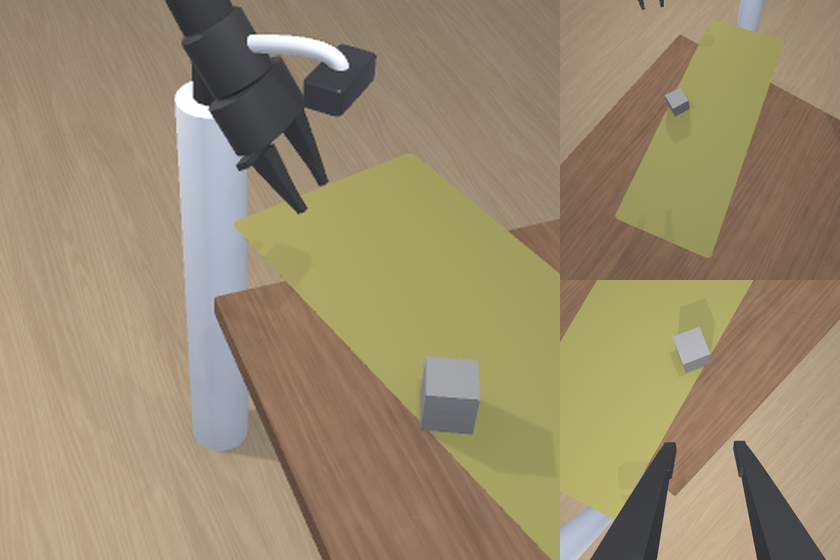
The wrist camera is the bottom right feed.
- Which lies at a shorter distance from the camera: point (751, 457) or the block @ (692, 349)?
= point (751, 457)
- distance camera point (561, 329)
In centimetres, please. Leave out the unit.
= 32.4
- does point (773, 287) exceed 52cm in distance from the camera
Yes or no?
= No.
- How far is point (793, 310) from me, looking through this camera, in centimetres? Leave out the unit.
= 31.7
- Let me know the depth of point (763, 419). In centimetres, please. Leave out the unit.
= 93.8
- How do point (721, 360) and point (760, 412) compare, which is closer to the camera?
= point (721, 360)
